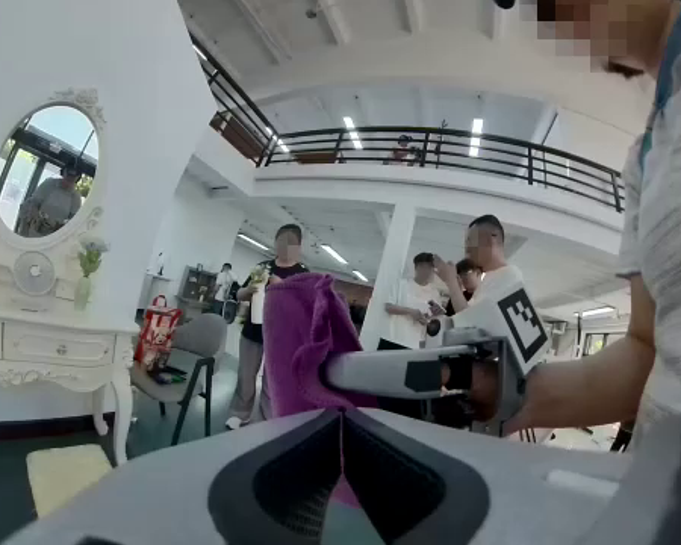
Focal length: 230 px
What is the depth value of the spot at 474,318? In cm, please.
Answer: Roughly 16.5 cm
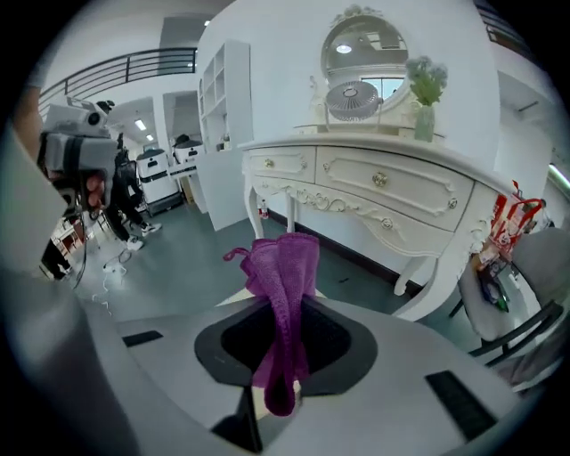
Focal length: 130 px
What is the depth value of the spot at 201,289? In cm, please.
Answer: Roughly 77.1 cm
